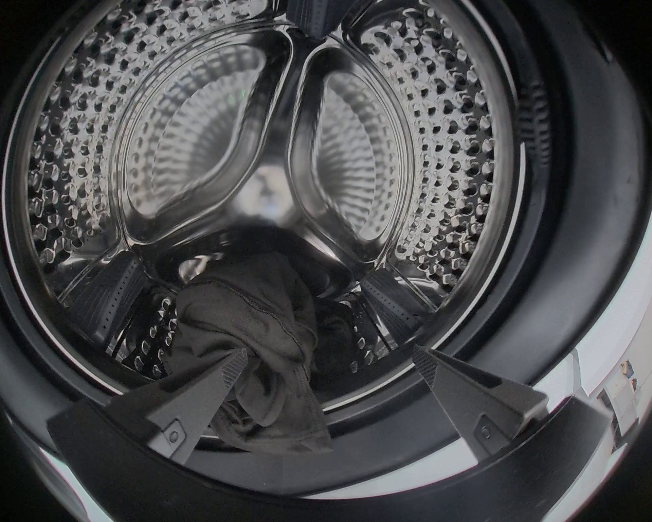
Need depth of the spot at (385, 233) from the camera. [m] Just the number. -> 0.332
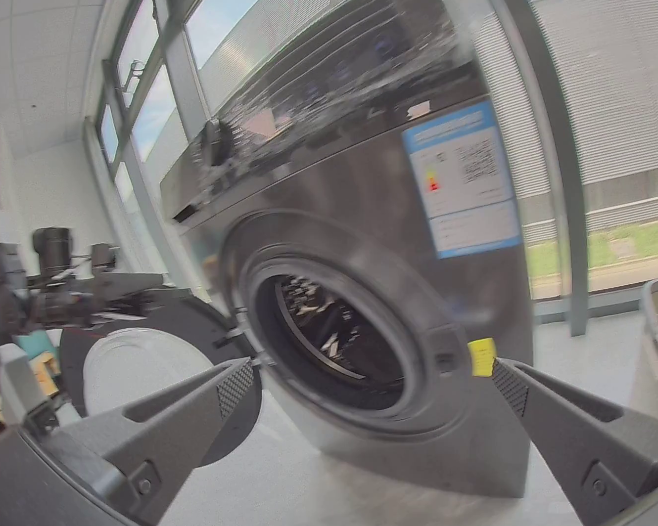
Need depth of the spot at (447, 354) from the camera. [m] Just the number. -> 0.258
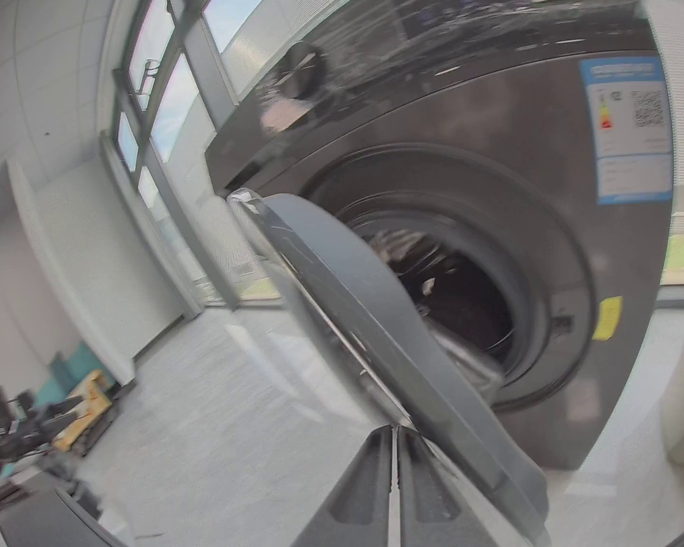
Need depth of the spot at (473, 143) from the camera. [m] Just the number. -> 0.169
